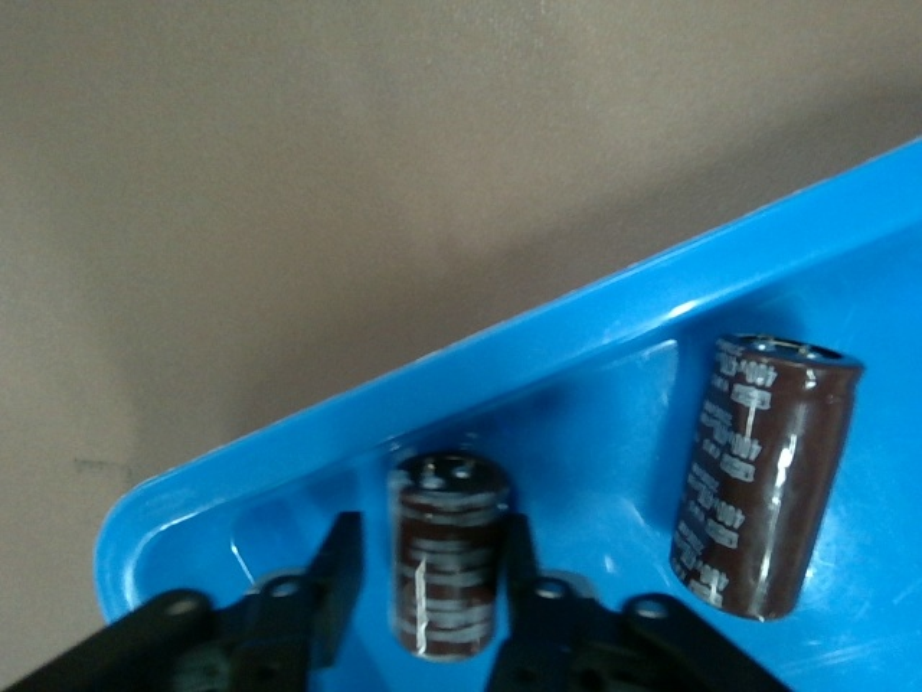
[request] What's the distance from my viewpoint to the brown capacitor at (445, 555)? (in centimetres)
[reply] 13.2 cm
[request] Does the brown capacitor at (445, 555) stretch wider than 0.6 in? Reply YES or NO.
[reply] YES
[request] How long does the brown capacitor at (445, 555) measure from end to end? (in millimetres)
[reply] 53 mm
